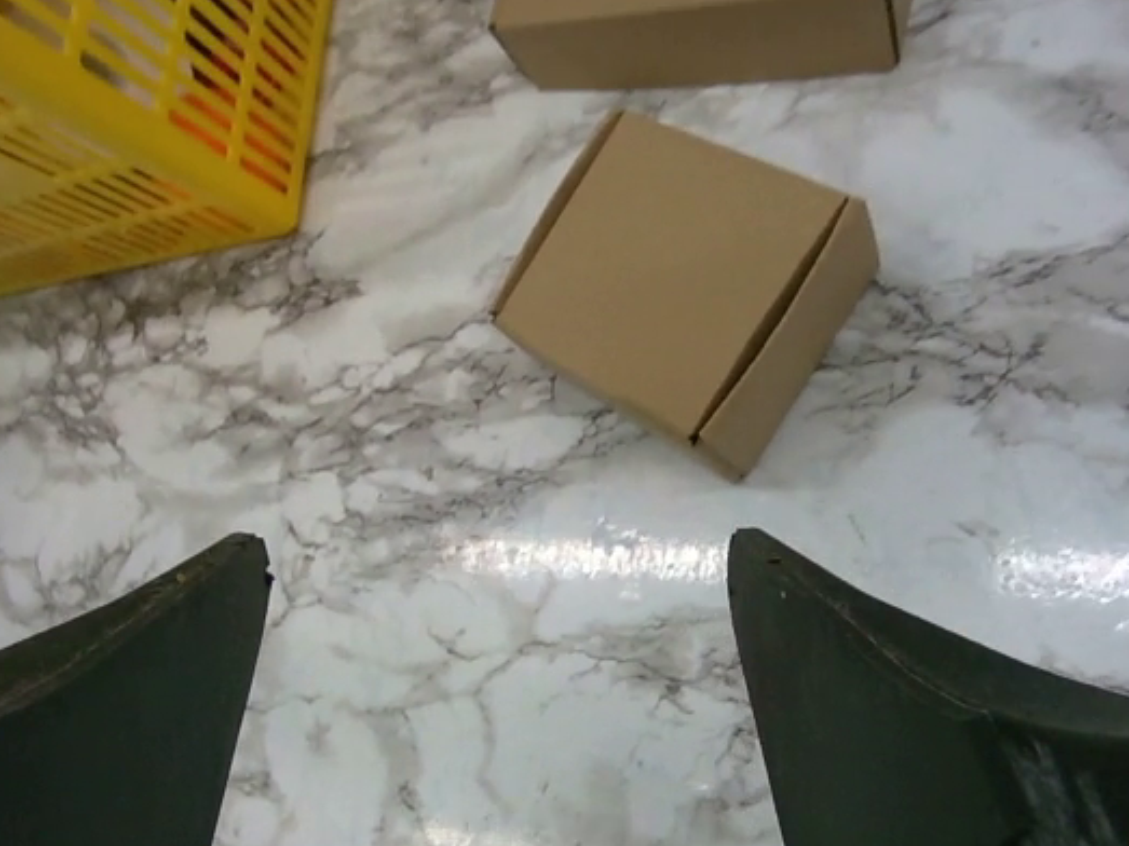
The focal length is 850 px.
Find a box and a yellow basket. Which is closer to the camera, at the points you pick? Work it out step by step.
Box: pixel (687, 277), depth ~ 31.5 cm
Yellow basket: pixel (74, 98), depth ~ 36.3 cm
Depths: 31.5 < 36.3
Closer to the camera: box
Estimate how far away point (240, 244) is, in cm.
52.7
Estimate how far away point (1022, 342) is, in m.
0.310
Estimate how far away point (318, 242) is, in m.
0.500
